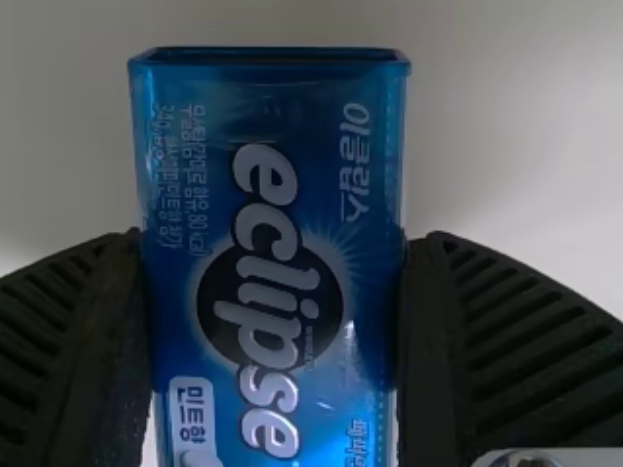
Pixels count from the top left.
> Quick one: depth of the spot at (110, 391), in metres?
0.086
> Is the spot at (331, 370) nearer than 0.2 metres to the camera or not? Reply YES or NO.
YES
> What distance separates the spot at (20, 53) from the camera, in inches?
5.5
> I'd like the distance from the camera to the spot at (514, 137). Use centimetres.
15.2
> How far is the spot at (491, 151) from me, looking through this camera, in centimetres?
15.2
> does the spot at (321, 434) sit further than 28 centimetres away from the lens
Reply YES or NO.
NO
